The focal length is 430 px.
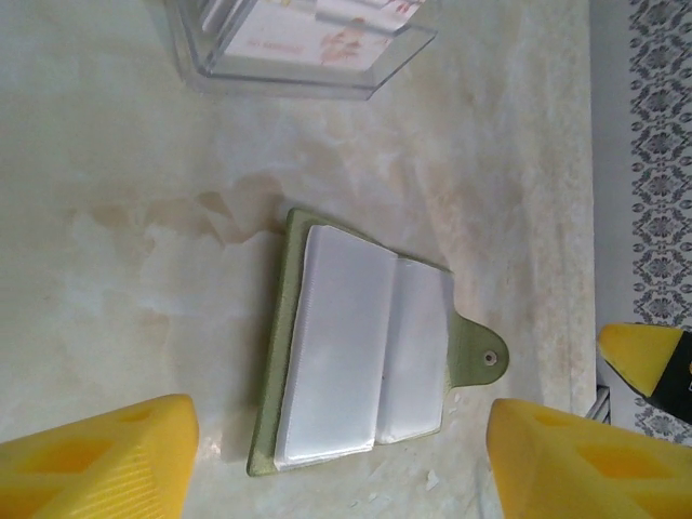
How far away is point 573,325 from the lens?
522 millimetres

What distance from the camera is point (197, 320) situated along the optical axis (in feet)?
0.502

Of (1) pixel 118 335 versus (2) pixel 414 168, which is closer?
(1) pixel 118 335

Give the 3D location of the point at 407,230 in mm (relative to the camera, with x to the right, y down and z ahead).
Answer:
(40, -19, 252)

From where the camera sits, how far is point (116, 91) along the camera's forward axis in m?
0.132

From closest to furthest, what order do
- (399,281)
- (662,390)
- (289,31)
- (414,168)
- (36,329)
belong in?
(36,329) < (289,31) < (399,281) < (414,168) < (662,390)

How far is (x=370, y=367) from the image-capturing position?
0.673 feet

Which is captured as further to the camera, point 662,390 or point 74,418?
point 662,390

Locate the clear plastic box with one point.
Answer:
(292, 43)

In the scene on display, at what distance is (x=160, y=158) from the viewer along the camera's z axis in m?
0.143

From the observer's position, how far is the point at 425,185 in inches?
10.48

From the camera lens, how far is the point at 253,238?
0.562 ft

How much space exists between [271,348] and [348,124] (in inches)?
4.61

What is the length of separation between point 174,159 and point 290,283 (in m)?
0.062

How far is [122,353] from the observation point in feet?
0.441

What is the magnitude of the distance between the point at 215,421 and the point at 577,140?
1.835 ft

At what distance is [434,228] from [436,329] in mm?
64

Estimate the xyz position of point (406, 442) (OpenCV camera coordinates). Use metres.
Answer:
(0.040, 0.107, 0.252)
